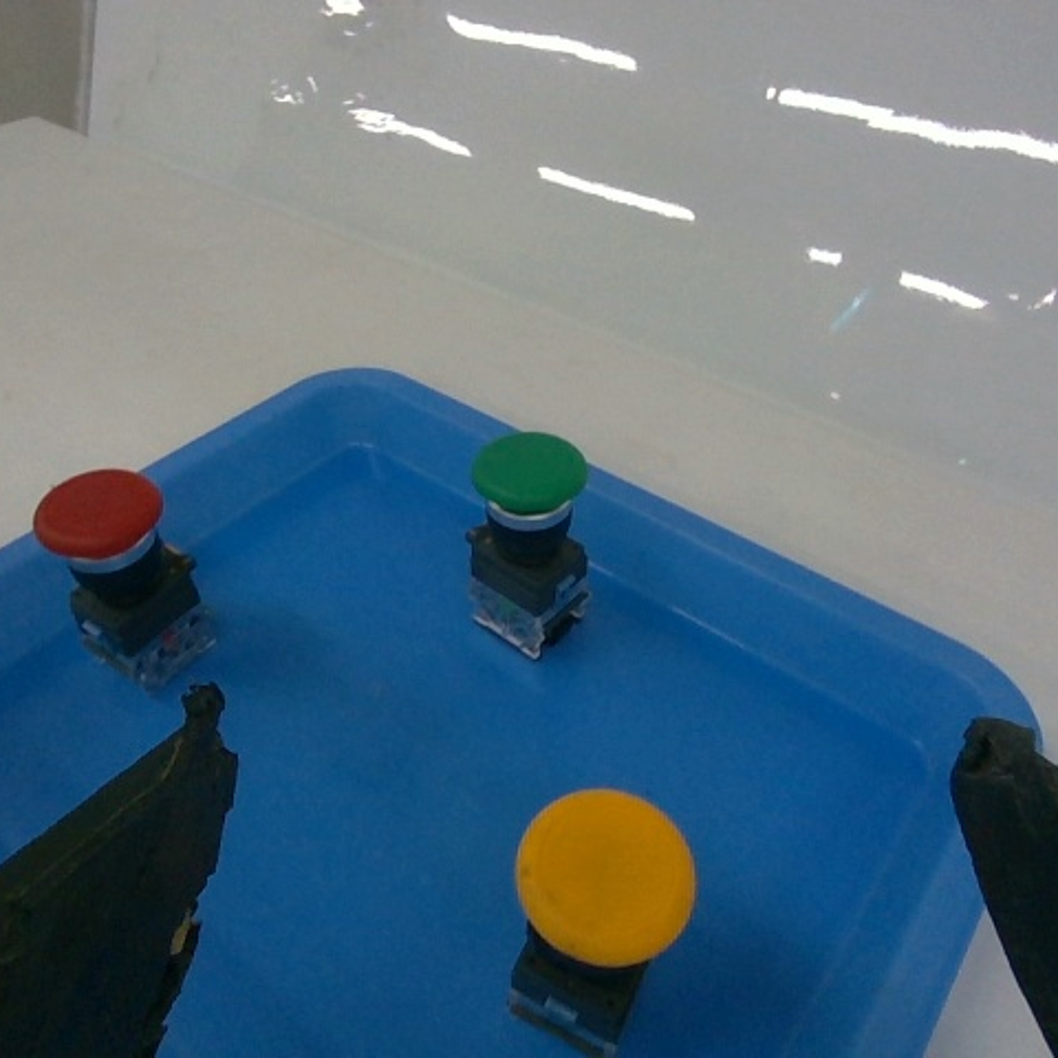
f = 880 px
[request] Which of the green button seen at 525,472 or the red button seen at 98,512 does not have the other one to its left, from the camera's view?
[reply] The red button
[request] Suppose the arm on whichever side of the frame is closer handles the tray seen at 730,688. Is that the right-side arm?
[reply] Yes
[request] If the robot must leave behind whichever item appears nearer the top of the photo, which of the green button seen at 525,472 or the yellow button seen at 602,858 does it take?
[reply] The yellow button
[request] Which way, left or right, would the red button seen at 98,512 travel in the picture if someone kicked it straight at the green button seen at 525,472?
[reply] Right
